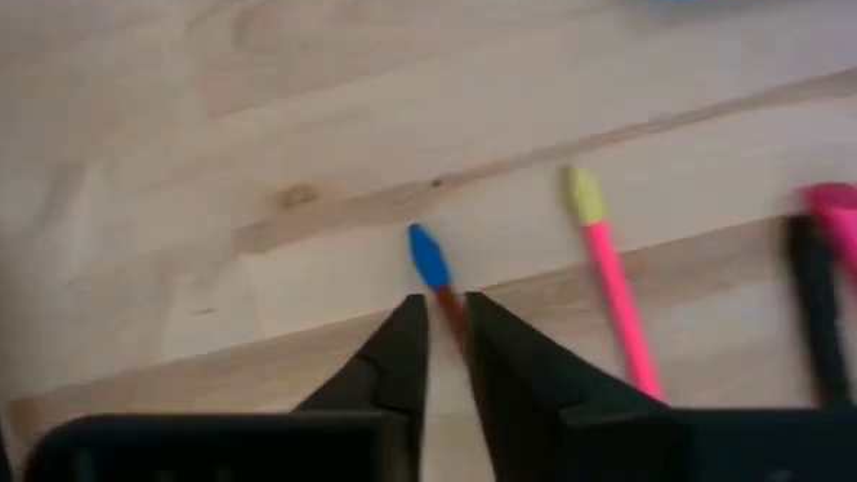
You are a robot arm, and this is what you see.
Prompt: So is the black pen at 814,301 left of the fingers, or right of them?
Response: Right, I think.

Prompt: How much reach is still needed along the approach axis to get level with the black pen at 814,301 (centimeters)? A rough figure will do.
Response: 6 centimeters forward.

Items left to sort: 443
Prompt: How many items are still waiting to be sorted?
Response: There are 443 items left to sort.

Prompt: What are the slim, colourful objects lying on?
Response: A light wooden surface

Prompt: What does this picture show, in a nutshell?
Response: It shows a black gripper over a wooden surface with a few slim, colourful pen-like objects on it.

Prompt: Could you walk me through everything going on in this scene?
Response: A dark gripper reaches in from the bottom of the view over a light wooden surface. Several slim, pen-like objects lie on the wood, and one with a blue tip is between or just beneath the gripper's fingers. Part of something blue is also blurred at the top edge.

